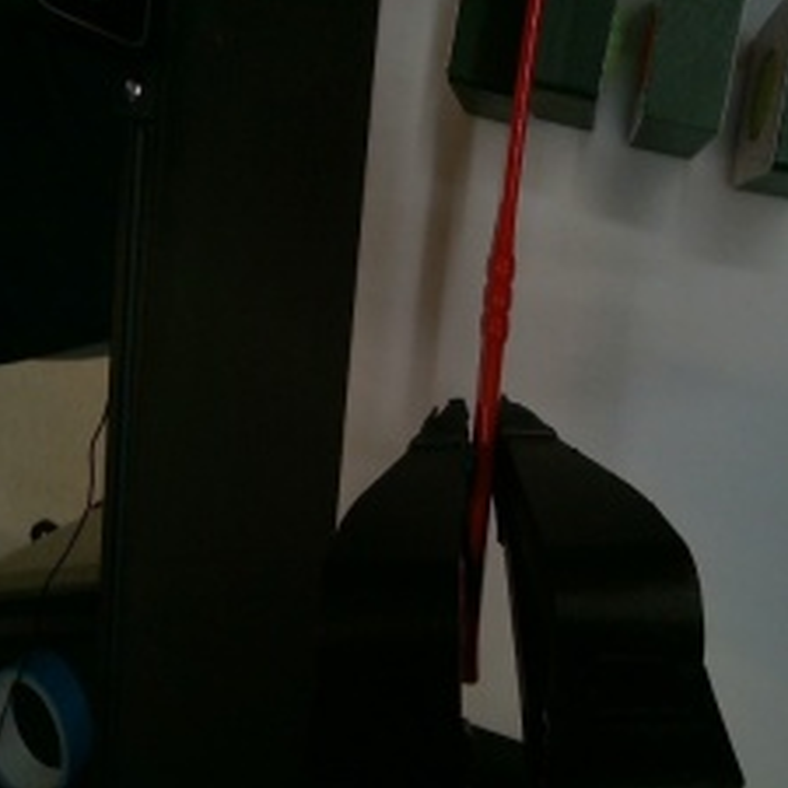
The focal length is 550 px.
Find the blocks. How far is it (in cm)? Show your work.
Pixel: (702, 89)
Endpoints: (654, 38), (733, 54)
Apparent span = sqrt((733 - 654)^2 + (54 - 38)^2) = 81 px
Real span ≈ 1.9 cm
Depth = focal length * real span / apparent span = 550 * 1.9 / 81 = 12.9 cm
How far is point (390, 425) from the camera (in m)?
0.202
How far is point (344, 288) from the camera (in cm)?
20.2
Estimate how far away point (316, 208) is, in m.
0.202
